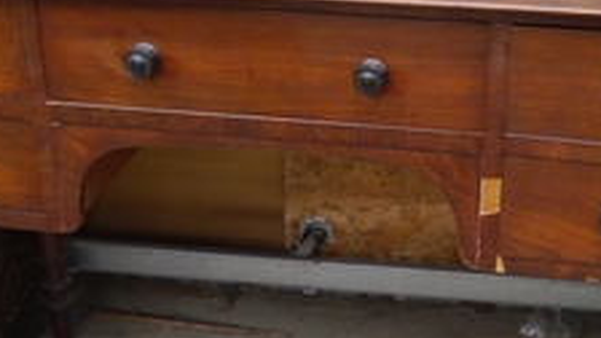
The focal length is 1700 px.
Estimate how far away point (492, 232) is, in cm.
188.4
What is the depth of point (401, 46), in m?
1.81
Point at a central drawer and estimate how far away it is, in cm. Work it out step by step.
Position in the image: (264, 65)
Endpoints: (44, 49), (484, 81)
Span in pixels = sqrt((484 - 44)**2 + (81 - 49)**2) = 441 px
Real span ~ 47.9 cm
Distance = focal length * real span / span in pixels = 1700 * 47.9 / 441 = 184.6 cm
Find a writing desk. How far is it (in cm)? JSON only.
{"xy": [304, 73], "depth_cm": 184.5}
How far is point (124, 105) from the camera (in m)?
1.90
